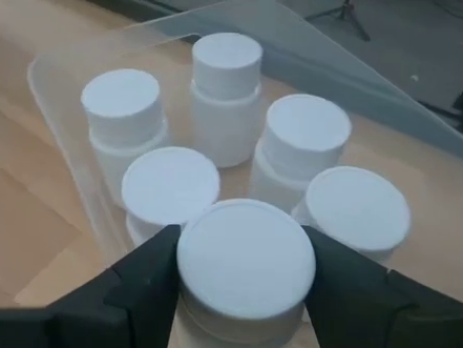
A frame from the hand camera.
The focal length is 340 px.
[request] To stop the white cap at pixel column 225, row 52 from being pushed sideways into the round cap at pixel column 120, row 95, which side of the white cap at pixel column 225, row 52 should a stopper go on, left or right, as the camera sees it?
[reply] Left.
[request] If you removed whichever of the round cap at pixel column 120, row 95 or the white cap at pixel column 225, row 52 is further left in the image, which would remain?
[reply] The white cap.
